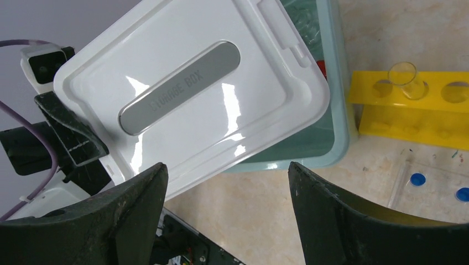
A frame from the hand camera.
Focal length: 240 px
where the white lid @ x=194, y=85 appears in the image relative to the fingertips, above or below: above
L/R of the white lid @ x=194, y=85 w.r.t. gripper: left
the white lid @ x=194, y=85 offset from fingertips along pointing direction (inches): 5.1
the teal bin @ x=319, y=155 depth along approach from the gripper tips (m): 0.067
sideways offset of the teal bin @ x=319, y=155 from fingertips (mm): right: 96
